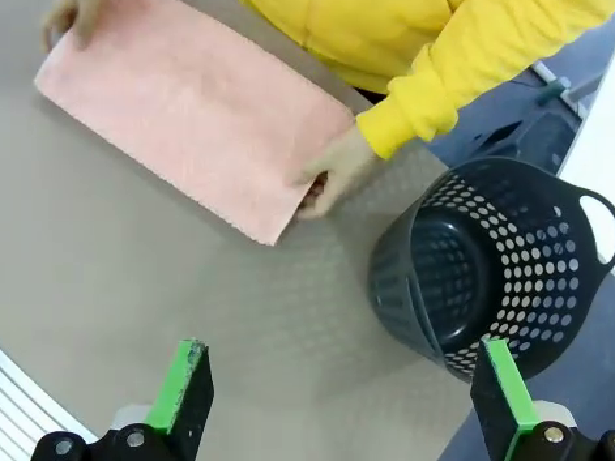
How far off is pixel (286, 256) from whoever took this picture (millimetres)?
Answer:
618
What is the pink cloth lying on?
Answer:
A greyish-beige tabletop-like surface
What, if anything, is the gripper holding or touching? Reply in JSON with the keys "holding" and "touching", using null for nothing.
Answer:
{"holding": null, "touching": null}
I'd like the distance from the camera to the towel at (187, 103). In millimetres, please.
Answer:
580
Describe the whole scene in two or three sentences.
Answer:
A person in a yellow long-sleeved top is handling a light pink towel on a plain greyish-beige surface. A dark basket with round holes stands to the right. Two black gripper fingers with green pads reach in from the bottom of the view.
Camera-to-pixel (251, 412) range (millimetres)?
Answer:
581
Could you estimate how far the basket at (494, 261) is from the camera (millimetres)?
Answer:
638
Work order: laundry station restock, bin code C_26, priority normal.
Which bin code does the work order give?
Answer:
C_26
